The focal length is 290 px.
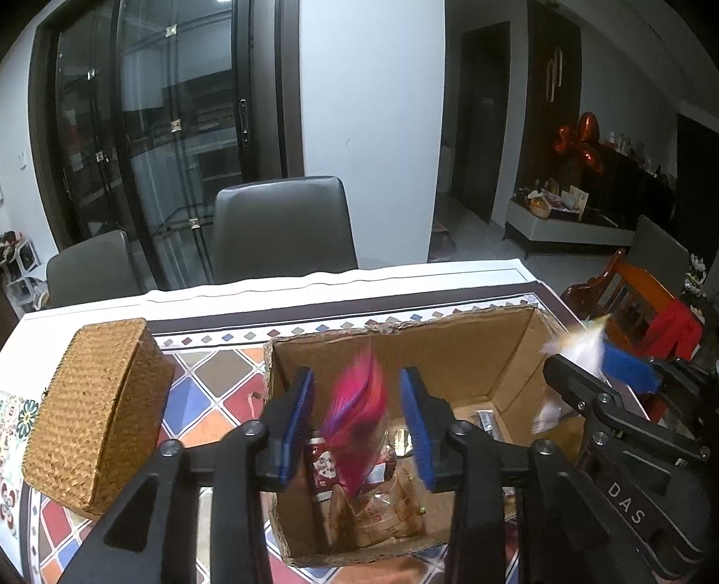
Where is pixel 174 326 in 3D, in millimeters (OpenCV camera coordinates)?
(-316, 57, 414)

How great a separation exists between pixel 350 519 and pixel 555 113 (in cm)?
271.6

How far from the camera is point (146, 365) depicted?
269 mm

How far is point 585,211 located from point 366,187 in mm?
2224

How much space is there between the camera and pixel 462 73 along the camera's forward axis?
2351mm

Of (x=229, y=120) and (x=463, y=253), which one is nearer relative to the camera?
(x=229, y=120)

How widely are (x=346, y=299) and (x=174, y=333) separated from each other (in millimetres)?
299

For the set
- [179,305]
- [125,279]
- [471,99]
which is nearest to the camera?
[179,305]

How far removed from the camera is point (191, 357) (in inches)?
14.32

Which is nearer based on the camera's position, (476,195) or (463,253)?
(463,253)

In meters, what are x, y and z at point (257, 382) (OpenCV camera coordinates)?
(-0.129, 0.115, 0.336)

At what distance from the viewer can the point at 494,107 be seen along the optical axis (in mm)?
2112

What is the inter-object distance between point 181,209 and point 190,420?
1.29 meters

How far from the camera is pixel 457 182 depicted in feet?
10.23

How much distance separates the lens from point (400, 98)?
0.97 metres

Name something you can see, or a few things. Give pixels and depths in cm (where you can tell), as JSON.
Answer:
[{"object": "blurred pink packet", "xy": [356, 418]}, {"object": "open cardboard box", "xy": [458, 353], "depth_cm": 23.6}, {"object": "woven basket", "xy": [95, 414]}]

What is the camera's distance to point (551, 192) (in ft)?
6.46

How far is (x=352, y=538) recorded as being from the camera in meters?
0.17
